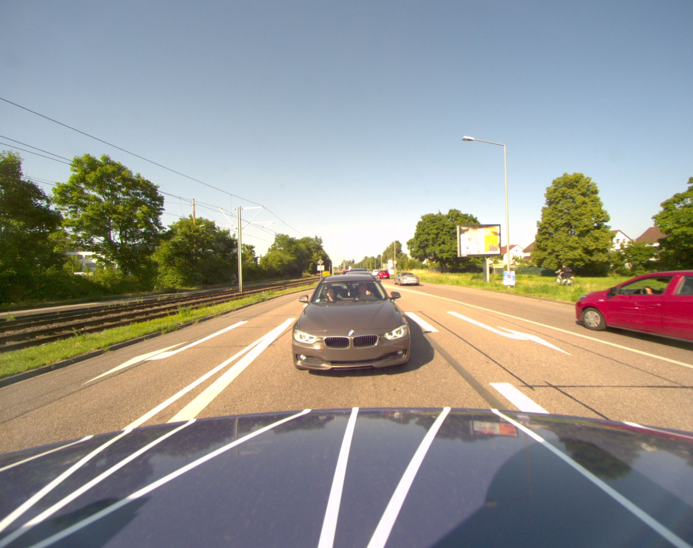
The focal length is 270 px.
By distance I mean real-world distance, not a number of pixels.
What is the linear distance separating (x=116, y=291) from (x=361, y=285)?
2646 cm

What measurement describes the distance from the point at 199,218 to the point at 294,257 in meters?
36.5

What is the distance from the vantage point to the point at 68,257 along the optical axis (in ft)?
244

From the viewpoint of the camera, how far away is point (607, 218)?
35.0 meters

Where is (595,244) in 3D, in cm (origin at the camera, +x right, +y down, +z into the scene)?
(3249, -380, 3402)

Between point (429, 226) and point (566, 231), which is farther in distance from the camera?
point (429, 226)

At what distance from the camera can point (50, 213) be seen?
17888mm

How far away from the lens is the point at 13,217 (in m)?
16.6

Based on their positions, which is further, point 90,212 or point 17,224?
point 90,212

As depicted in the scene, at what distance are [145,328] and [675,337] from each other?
12.8 m

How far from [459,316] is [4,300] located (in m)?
25.2

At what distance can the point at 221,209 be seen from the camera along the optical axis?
23252mm

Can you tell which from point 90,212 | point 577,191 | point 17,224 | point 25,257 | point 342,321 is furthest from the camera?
point 577,191

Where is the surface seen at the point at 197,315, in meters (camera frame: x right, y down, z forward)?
(-5.67, 1.59, 10.60)

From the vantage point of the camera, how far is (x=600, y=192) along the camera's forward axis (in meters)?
36.5

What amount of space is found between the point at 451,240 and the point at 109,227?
53.1 m

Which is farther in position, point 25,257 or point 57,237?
point 57,237

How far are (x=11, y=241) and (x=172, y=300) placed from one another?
9445 mm

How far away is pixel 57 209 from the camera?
21814 millimetres

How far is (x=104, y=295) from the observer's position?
22.6 m

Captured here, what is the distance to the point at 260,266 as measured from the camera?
52.9 meters

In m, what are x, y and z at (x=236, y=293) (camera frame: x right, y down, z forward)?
(-9.39, 1.73, 23.81)

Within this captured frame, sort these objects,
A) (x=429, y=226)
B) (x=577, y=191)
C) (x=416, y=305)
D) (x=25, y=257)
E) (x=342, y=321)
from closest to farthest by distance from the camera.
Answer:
(x=342, y=321) → (x=416, y=305) → (x=25, y=257) → (x=577, y=191) → (x=429, y=226)
